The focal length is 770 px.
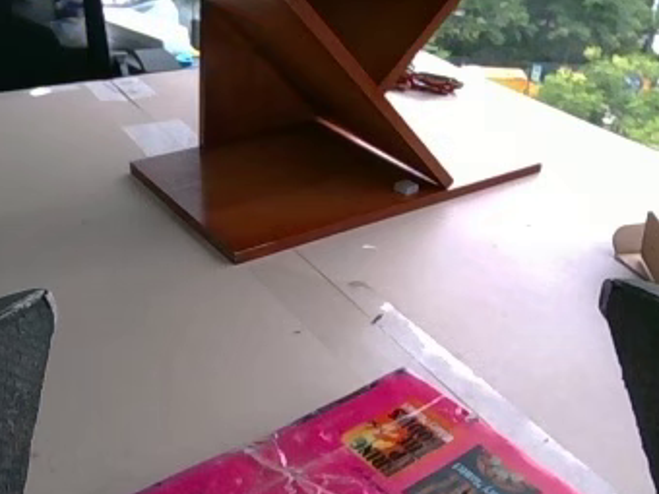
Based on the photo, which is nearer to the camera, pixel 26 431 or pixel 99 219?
pixel 26 431

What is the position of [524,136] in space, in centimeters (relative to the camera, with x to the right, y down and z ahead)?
(17.2, -9.9, 69.5)

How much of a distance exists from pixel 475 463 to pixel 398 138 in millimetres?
277

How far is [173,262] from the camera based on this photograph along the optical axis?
18.54 inches

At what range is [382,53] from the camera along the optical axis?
0.51 meters

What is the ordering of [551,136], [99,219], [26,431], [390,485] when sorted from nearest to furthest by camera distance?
1. [26,431]
2. [390,485]
3. [99,219]
4. [551,136]

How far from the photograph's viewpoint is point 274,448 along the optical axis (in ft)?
1.00

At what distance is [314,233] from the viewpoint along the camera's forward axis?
50.0cm

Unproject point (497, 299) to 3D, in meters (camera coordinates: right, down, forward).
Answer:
(0.097, 0.030, 0.459)

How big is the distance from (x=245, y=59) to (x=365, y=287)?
0.761ft

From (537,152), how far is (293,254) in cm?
28.5

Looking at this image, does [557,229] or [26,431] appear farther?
[557,229]

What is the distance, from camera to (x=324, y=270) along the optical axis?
0.47m

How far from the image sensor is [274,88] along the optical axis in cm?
61.5

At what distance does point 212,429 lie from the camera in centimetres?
35.1

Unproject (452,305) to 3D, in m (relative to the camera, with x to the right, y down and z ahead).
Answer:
(0.070, 0.033, 0.448)

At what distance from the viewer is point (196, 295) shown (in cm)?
44.2

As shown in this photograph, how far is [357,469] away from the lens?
0.981ft

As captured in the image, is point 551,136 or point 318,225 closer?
point 318,225

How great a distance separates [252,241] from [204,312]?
69mm

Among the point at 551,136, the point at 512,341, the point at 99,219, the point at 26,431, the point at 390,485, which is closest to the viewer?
the point at 26,431

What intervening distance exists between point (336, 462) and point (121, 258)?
0.23m

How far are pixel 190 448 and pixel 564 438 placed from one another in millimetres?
170
